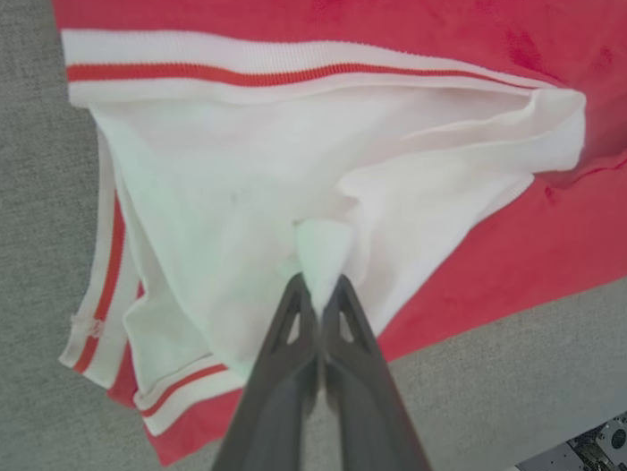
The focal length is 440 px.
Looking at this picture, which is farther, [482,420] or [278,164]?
[482,420]

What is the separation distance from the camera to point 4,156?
14.2 cm

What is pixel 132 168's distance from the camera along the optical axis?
0.445ft

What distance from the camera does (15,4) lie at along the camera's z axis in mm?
137

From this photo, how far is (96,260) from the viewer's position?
0.152 meters

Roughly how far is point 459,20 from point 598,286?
0.150 metres

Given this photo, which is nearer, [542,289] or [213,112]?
[213,112]

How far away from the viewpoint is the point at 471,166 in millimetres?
163

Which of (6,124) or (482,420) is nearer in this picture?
(6,124)

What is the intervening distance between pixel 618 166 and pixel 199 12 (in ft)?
0.624

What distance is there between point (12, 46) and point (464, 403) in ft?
0.760

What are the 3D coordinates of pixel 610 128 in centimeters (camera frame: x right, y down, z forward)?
(13.7, -4.9, 19.3)

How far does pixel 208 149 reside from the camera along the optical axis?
0.141 meters

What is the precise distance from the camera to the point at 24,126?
0.466 feet

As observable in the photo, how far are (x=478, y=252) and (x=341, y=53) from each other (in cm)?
10.0

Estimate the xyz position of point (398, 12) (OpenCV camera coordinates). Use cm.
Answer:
(3.2, -8.3, 15.8)

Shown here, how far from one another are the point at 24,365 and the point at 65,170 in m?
0.069

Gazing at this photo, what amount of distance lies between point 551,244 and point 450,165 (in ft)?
0.237

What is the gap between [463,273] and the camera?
188 mm

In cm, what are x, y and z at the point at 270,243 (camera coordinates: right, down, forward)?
(-1.4, 0.2, 14.1)

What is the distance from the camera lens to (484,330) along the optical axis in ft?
0.667
